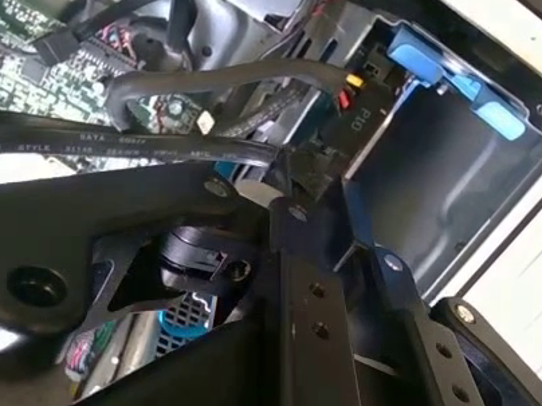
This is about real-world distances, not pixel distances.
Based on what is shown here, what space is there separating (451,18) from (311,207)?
71 mm

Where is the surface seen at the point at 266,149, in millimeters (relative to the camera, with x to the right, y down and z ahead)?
(-1, -16, 155)

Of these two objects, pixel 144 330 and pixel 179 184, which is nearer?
pixel 179 184

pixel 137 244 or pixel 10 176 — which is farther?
pixel 10 176

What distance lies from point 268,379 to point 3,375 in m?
0.03

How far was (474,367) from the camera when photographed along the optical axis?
10.3 centimetres

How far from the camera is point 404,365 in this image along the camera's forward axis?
8.8cm

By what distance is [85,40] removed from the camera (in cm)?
26.6

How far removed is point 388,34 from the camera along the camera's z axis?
0.518 ft

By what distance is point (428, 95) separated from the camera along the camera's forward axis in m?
0.26

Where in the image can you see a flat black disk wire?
(70,137)

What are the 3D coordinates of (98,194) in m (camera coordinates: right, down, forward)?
(-0.029, -0.001, 0.091)

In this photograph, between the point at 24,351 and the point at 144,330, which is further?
the point at 144,330

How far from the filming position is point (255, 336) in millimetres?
86

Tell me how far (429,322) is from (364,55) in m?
0.09

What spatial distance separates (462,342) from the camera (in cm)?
10.5

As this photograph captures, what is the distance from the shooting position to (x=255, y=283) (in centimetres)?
10.1

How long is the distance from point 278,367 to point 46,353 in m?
0.03
